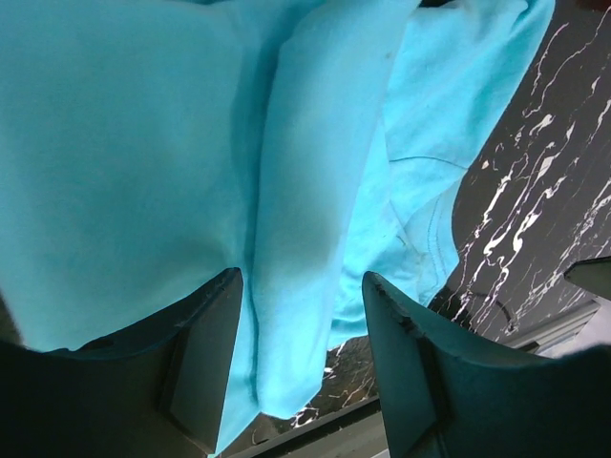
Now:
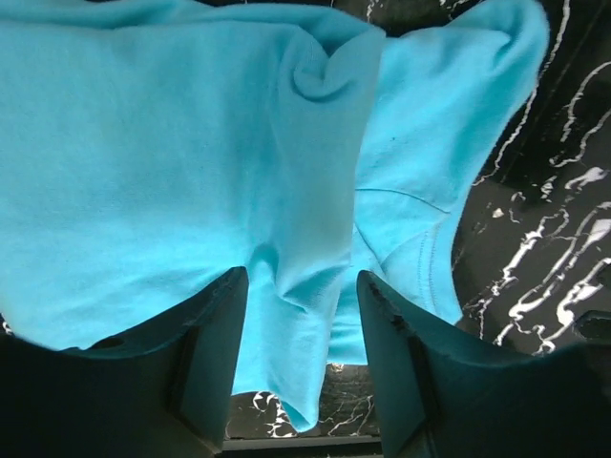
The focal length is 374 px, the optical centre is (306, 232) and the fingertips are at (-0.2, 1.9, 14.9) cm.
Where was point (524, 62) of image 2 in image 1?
[534, 27]
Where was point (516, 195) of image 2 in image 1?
[498, 146]
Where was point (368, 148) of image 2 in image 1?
[409, 118]
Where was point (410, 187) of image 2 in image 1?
[436, 151]
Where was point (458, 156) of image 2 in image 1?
[476, 116]
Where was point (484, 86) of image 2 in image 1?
[497, 51]
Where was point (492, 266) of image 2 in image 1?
[477, 212]
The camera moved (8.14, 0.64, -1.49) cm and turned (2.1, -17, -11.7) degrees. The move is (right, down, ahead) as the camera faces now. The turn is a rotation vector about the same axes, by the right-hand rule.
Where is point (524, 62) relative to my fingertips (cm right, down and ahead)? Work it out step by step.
In image 1: (534, 27)
Lens distortion: small
Corrected for the turn = (534, 27) rotated by (-2.1, 17, 11.7) degrees = (771, 63)
Parallax in x = 771 - 524 = 247 px
Pixels from centre = 771 - 306 = 465 px
Depth = (focal length * move right - pixels from centre * move ahead) / parallax = (374 * 8.14 - 465 * (-1.49)) / 247 = (3044.36 - (-692.85)) / 247 = 3737.21 / 247 = 15.1 cm
Right of the camera: about 8.9 cm
Down from the camera: about -7.0 cm
From the fingertips = (right, down, depth) - fingertips = (8.9, -7.0, 15.1) - (-0.2, 1.9, 14.9) = (9.1, -8.9, 0.2) cm
Would closing now pinch that exact spot? no
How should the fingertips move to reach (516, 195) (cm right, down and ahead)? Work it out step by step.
In image 1: (498, 146)
Lens distortion: small
Corrected for the turn = (498, 146) rotated by (-2.1, 17, 11.7) degrees = (684, 204)
Parallax in x = 684 - 516 = 168 px
Pixels from centre = 684 - 306 = 378 px
Depth = (focal length * move right - pixels from centre * move ahead) / parallax = (374 * 8.14 - 378 * (-1.49)) / 168 = (3044.36 - (-563.22)) / 168 = 3607.58 / 168 = 21.5 cm
Right of the camera = (x - centre x) * depth / focal length = (516 - 306) * 21.5 / 374 = 12.1 cm
Down from the camera = (y - centre y) * depth / focal length = (195 - 232) * 21.5 / 374 = -2.1 cm
From the fingertips = (right, down, depth) - fingertips = (12.1, -2.1, 21.5) - (-0.2, 1.9, 14.9) = (12.3, -4.0, 6.6) cm
Would closing now pinch that exact spot? no
